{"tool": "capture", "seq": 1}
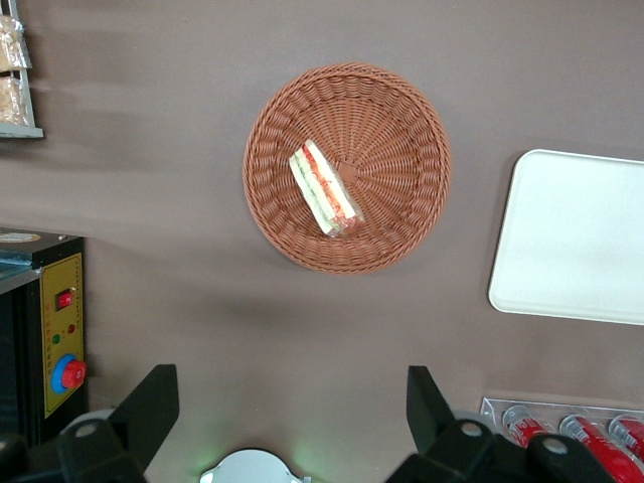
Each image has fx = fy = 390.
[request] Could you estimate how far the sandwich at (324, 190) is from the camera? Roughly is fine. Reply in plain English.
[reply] 20 inches, roughly.
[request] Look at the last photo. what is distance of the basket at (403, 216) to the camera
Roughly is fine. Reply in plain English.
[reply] It's about 24 inches away.
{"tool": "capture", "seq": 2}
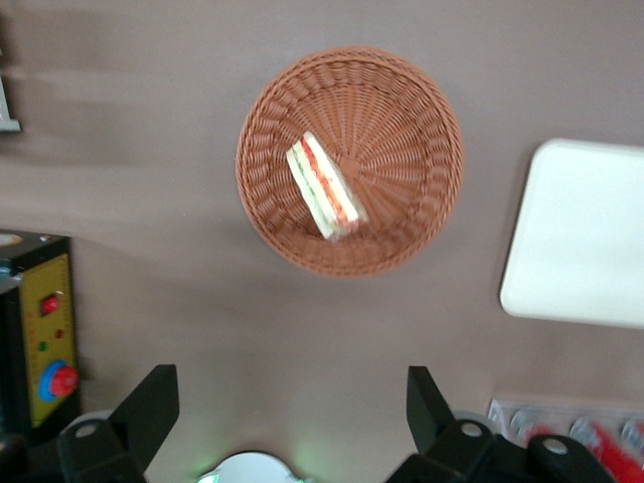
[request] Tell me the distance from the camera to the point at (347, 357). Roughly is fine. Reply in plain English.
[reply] The point at (347, 357) sits about 25 inches away.
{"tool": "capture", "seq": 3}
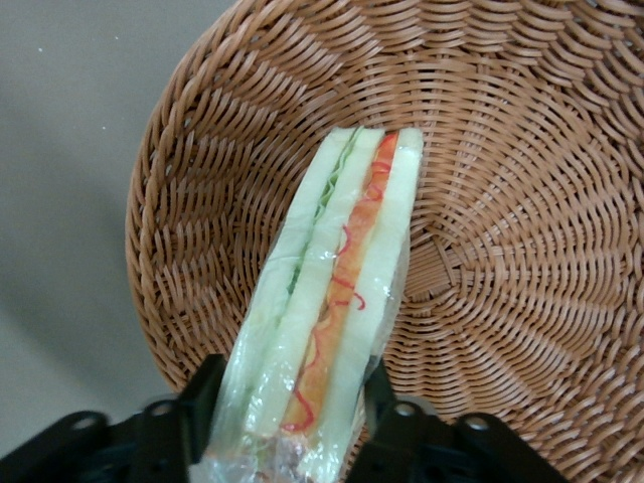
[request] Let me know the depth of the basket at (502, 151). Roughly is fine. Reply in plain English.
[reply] Depth: 8 inches.
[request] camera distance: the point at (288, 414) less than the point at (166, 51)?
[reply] yes
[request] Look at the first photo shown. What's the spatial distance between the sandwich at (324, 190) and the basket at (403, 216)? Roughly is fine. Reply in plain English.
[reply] Roughly 6 inches.
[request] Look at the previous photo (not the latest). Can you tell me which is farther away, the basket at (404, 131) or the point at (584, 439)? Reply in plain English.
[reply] The point at (584, 439) is further away.
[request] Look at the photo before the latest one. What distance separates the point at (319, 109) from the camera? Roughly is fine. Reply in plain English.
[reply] Around 21 inches.
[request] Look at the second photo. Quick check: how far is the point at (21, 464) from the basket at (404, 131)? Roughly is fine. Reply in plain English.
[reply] Roughly 20 inches.
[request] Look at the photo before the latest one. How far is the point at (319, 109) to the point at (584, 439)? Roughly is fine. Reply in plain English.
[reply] It comes to 27 inches.
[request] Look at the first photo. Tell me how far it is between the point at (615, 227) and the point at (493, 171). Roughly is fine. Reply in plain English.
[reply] ~9 inches
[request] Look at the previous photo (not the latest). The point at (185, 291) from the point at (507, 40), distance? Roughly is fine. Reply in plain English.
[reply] Best guess: 23 inches.
